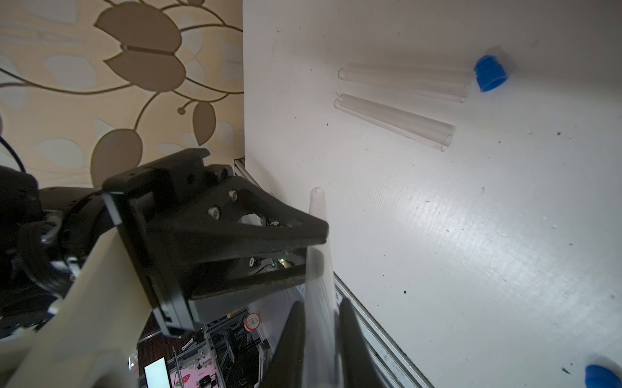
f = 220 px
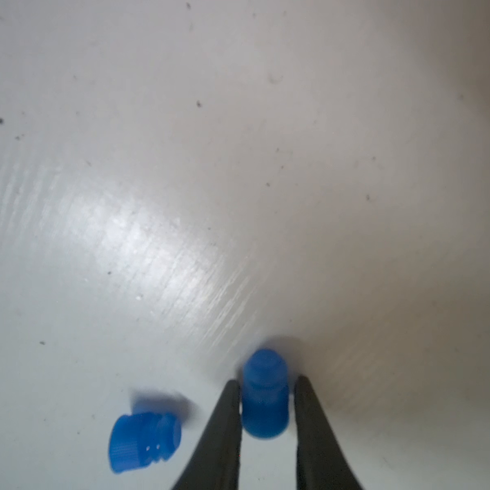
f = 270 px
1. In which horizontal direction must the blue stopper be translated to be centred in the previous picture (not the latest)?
left
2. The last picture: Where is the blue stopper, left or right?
left
